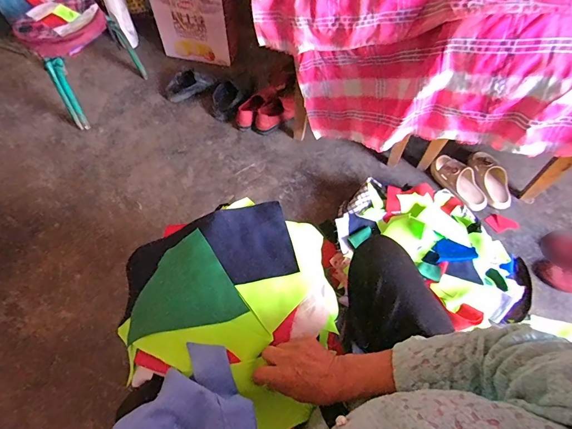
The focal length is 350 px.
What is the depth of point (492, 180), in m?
1.151
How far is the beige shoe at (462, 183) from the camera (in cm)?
117.3
